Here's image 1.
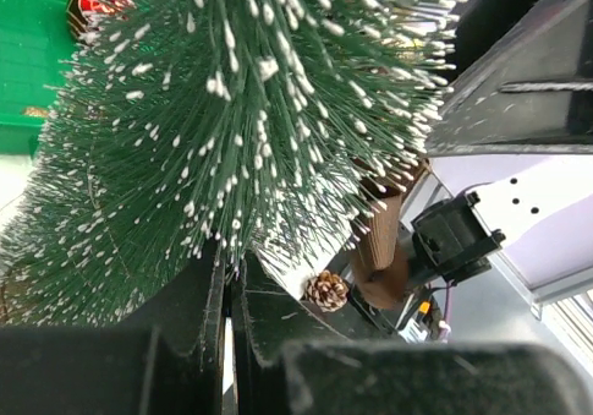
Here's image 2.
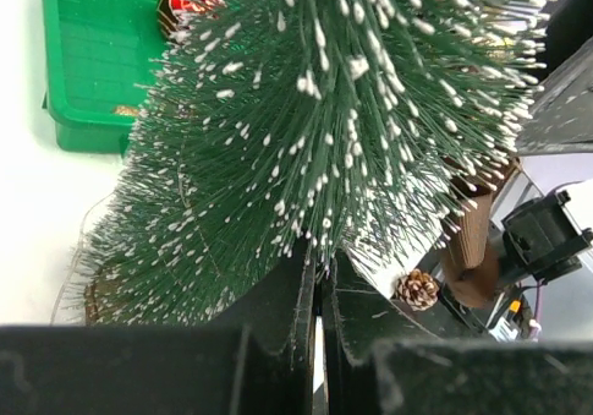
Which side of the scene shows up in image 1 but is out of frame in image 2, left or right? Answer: right
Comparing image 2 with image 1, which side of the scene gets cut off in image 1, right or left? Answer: left
